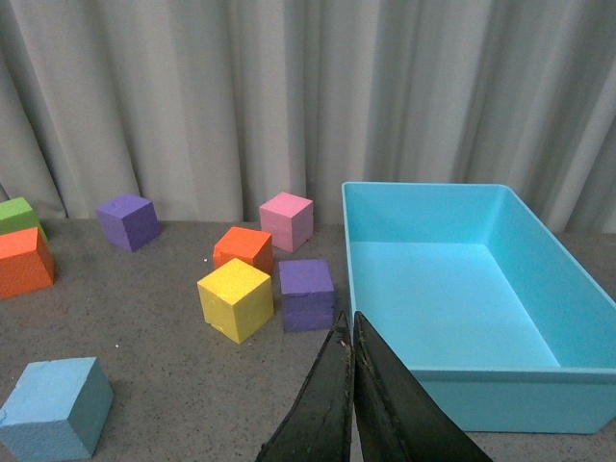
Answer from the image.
1. What depth does the camera see the turquoise plastic bin @ (500, 395) at? Tell me briefly.
About 29.9 cm from the camera.
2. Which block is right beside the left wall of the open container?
The purple block in front of the pink one is right beside the container's left wall.
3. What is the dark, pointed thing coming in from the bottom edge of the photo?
It looks like the tip of the gripper that the camera is mounted on.
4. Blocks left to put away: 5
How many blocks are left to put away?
There are 5 blocks left to put away.
5. How far away does point (77, 205) sit from the point where this was shot? Tell me briefly.
It's 65.6 cm away.
6. The yellow foam cube @ (236, 299) is less than 86 cm from camera, true? Return a boolean.
True
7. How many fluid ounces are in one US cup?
8 fluid ounces
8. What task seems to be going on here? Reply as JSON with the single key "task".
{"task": "picking up scattered blocks and putting them in a bin"}
